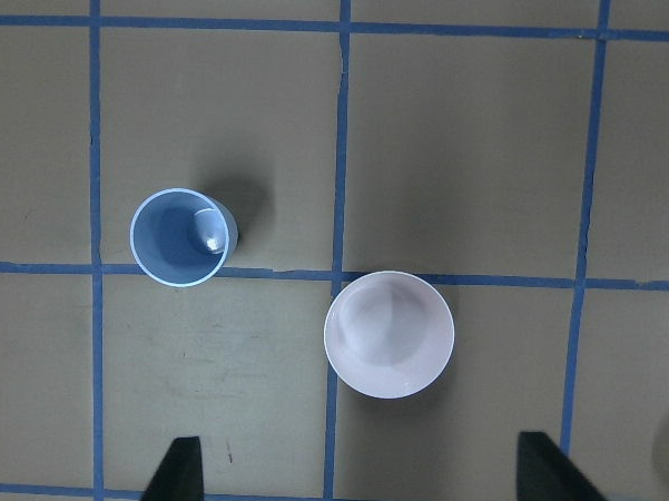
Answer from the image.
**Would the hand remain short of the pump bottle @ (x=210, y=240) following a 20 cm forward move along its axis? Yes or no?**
There isn't a pump bottle in this view.

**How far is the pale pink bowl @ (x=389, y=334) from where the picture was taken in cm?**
Around 51.6 cm.

